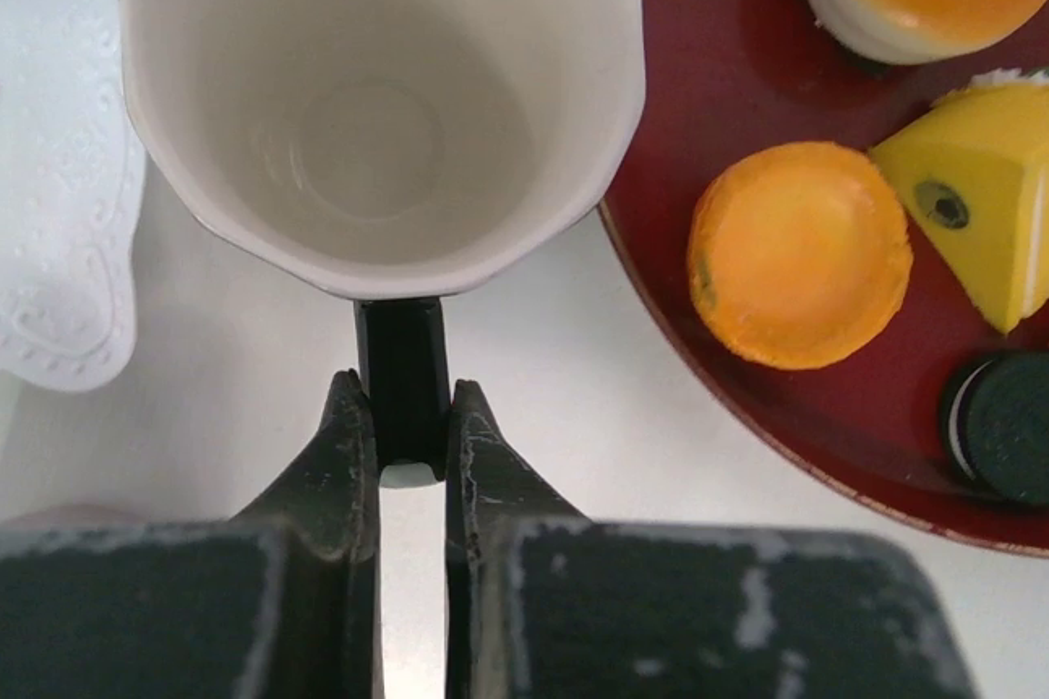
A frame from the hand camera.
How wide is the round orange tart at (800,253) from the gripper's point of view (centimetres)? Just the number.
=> 6.0
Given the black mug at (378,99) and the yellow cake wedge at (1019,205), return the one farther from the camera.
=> yellow cake wedge
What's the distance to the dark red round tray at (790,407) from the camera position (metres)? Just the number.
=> 0.212
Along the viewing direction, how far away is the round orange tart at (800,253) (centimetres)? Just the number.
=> 18.8
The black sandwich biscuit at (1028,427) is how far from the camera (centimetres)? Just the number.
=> 20.3
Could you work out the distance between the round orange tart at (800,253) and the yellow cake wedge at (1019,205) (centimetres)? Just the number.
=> 6.1
